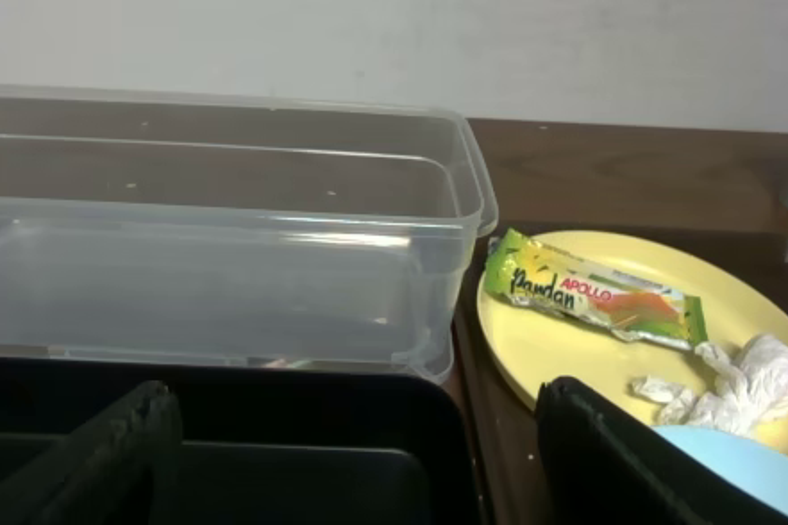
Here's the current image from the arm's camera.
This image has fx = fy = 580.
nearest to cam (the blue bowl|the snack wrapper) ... blue bowl
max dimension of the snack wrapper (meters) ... 0.134
